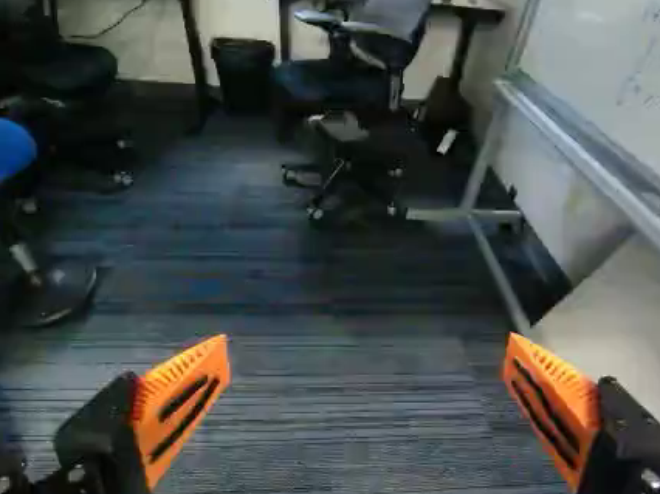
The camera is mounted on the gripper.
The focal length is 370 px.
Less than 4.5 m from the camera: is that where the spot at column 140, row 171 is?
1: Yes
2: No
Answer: 1
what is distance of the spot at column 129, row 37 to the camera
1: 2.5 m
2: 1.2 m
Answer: 1
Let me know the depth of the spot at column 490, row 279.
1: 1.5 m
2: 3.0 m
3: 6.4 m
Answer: 1
